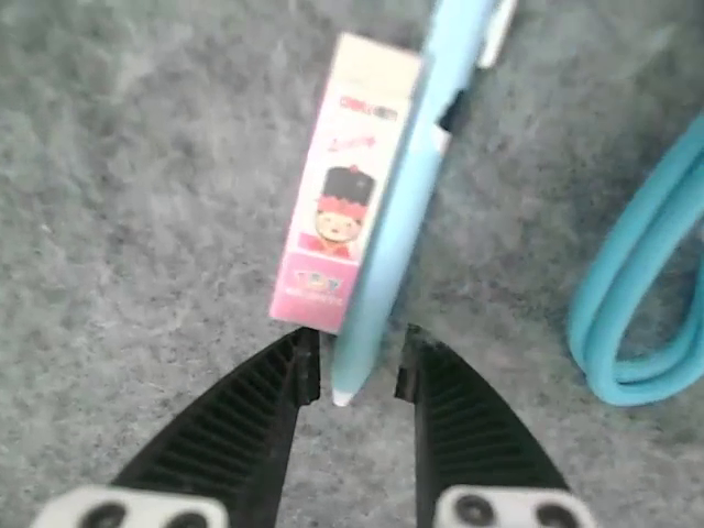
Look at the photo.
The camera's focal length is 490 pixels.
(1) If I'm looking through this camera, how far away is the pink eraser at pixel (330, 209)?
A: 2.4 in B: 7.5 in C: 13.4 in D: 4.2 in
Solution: D
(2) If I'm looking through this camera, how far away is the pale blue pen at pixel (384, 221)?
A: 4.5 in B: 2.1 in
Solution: A
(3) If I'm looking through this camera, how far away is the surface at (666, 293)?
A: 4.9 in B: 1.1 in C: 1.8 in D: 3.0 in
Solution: A
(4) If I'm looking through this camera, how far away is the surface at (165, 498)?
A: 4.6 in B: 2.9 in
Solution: B
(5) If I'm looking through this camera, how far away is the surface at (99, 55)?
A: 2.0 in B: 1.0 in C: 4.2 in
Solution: C
